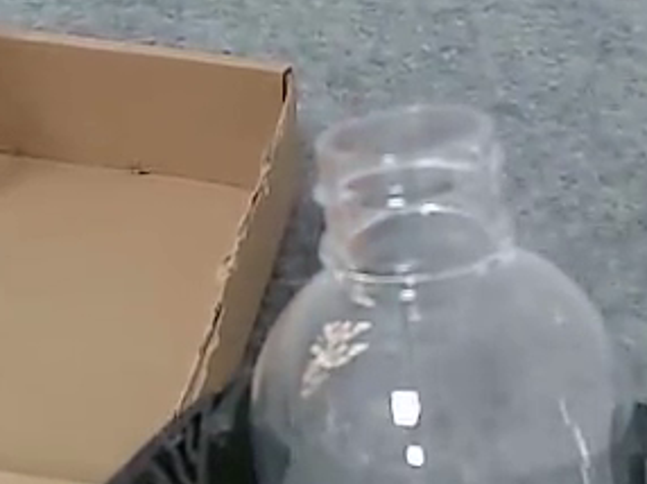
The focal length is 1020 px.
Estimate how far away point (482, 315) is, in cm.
11.5
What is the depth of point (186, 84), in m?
0.326
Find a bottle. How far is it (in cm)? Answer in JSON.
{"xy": [442, 412], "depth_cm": 11.2}
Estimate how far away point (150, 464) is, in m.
0.109
